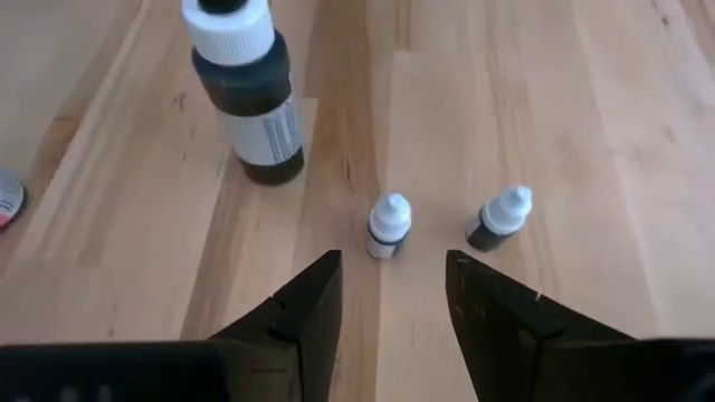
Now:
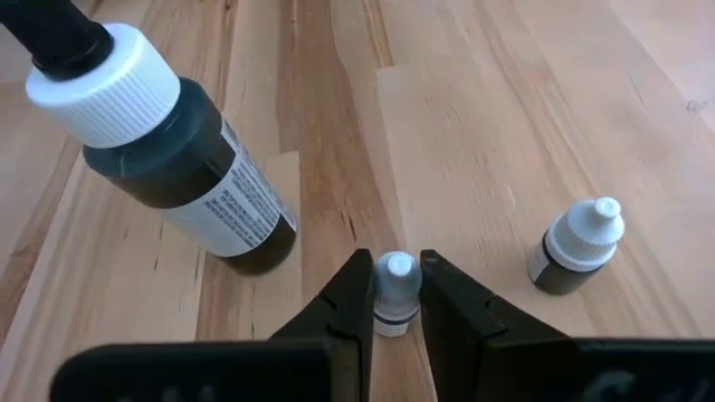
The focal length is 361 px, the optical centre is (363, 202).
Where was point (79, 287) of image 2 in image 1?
[116, 160]
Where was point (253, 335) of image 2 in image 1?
[258, 229]
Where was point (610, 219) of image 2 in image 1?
[524, 200]
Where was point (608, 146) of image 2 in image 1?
[546, 161]
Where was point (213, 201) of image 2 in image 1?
[268, 121]
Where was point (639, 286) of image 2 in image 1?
[533, 257]
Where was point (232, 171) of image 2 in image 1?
[287, 103]
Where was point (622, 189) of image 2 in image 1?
[545, 192]
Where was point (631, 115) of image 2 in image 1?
[570, 143]
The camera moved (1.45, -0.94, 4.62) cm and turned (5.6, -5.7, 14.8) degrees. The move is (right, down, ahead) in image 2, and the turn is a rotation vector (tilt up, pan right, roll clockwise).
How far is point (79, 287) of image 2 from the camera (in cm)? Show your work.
In image 1: (116, 160)
Lens distortion: small
With the camera's turn undone = (116, 160) rotated by (-5.6, 5.7, -14.8) degrees = (167, 253)
Shift in x = 167 - 79 = 88 px
Pixels from centre = 167 - 363 = -196 px
Depth = (focal length * move right - pixels from centre * move ahead) / shift = (361 * 1.45 - (-196) * 4.62) / 88 = (523.45 - (-905.52)) / 88 = 1428.97 / 88 = 16.2 cm
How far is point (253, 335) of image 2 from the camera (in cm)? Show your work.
In image 1: (258, 229)
Lens distortion: small
With the camera's turn undone = (258, 229) rotated by (-5.6, 5.7, -14.8) degrees = (309, 285)
Shift in x = 309 - 253 = 56 px
Pixels from centre = 309 - 363 = -54 px
Depth = (focal length * move right - pixels from centre * move ahead) / shift = (361 * 1.45 - (-54) * 4.62) / 56 = (523.45 - (-249.48)) / 56 = 772.93 / 56 = 13.8 cm
